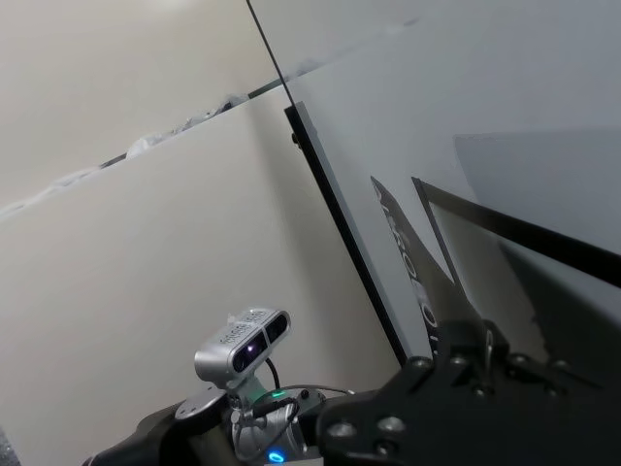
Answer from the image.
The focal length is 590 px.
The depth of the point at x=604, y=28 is 0.16 m.
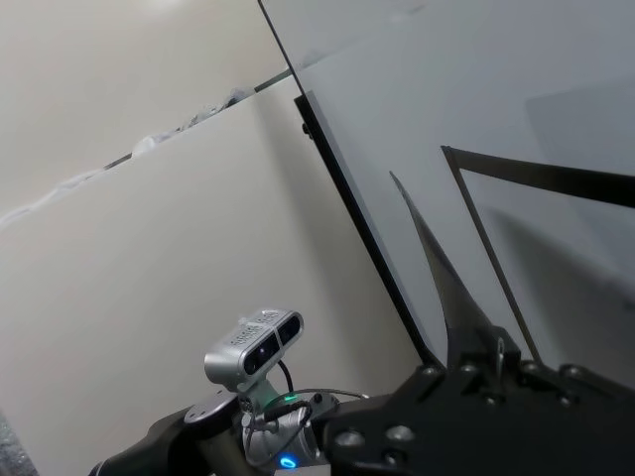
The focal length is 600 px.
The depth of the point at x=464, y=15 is 0.31 m.
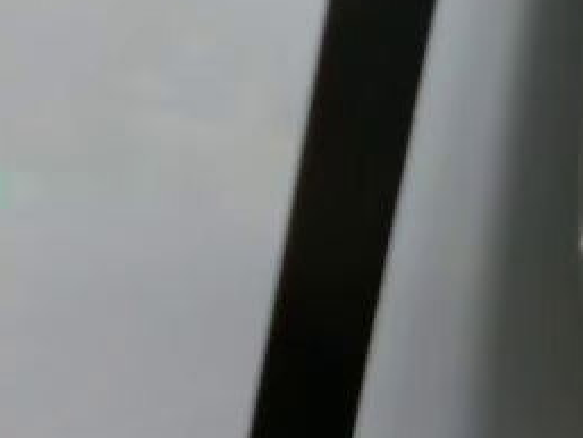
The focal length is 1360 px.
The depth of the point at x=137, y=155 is 0.15 m.
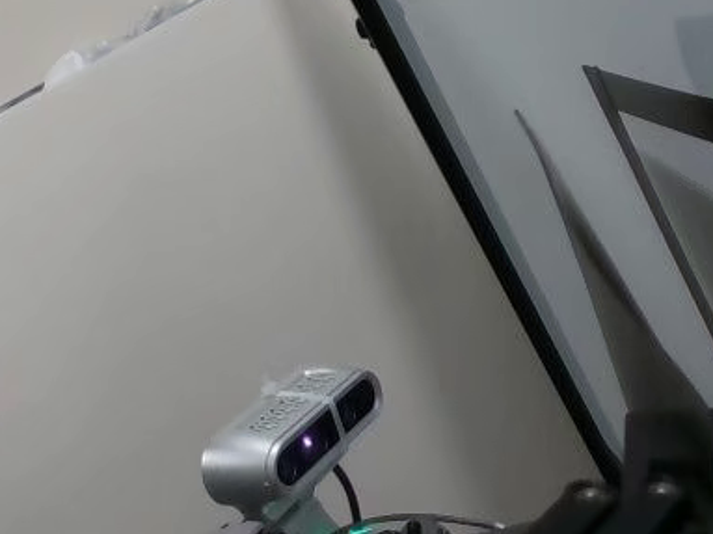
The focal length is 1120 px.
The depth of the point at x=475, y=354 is 1.12 m.
